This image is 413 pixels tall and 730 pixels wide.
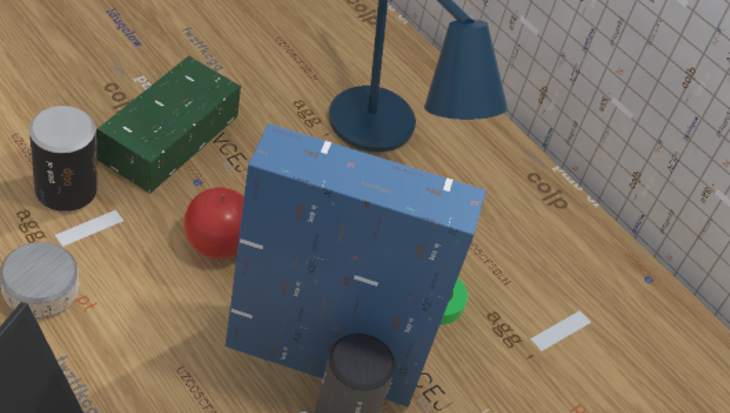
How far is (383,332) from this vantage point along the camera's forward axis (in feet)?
3.715

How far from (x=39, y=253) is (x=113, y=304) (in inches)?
3.93

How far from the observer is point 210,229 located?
1250mm

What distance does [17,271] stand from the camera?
120.3 cm

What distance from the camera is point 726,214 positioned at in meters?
1.319

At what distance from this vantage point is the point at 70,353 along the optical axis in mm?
1188

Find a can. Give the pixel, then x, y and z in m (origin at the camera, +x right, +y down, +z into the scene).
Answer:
(40,278), at (-0.354, 0.079, 1.202)

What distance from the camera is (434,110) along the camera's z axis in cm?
119.5

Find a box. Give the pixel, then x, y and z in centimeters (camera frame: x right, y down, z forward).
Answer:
(345, 255), at (-1.9, 4.6, 106.3)

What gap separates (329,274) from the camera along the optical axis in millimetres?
1089

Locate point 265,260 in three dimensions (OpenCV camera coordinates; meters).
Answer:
(-0.098, 0.053, 1.100)

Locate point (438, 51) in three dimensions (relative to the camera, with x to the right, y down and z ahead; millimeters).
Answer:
(104, -220, 1615)

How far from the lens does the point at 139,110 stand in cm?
136.4
